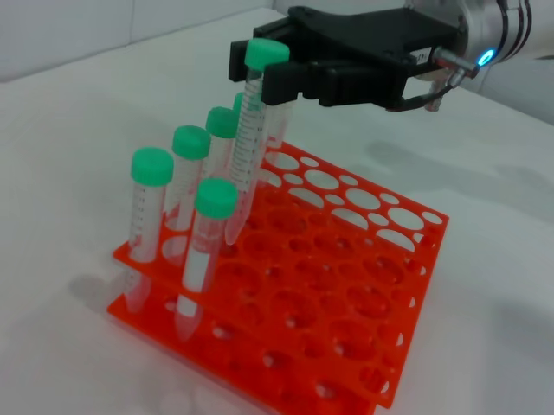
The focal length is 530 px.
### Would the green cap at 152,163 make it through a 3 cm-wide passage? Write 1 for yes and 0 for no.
1

